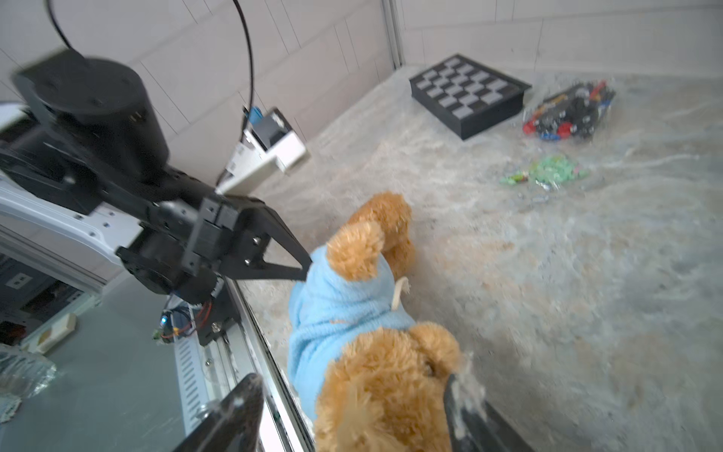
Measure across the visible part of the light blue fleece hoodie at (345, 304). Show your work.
Physical size ≈ 10.8 cm
Edge pixels: (288, 360), (388, 264)
Apparent size = √((388 - 288)² + (360 - 264)²) = 139 px
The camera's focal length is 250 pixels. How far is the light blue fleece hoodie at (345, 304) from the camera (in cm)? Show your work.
Depth = focal length · physical size / apparent size = 250 · 10.8 / 139 = 19.4 cm
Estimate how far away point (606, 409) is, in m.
0.215
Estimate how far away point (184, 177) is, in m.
0.237
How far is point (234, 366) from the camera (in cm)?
37.4
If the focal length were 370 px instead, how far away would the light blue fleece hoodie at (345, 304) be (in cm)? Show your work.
Depth = focal length · physical size / apparent size = 370 · 10.8 / 139 = 28.7 cm
